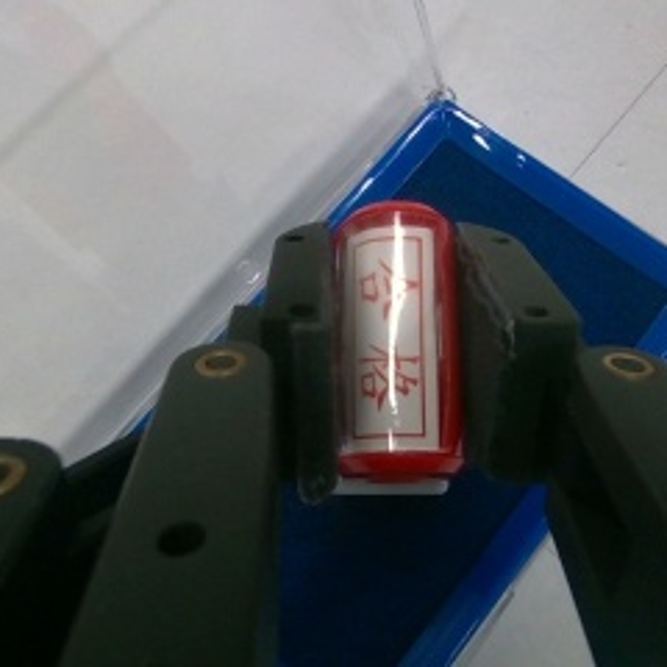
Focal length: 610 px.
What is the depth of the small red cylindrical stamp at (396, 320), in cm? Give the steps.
Physical span ~ 4.9 cm
Edges: (394, 201), (401, 482)
Span in pixels = sqrt((401 - 394)**2 + (482 - 201)**2) = 281 px
Distance = focal length * physical span / span in pixels = 610 * 4.9 / 281 = 10.6 cm
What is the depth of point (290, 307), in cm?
8.8
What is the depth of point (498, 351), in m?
0.085
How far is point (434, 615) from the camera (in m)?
0.122
